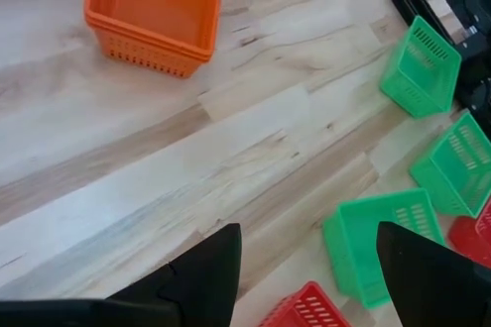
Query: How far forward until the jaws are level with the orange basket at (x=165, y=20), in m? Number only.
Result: 0.314
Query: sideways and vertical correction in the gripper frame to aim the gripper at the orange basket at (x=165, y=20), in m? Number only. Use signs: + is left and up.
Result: (0.144, 0.105)
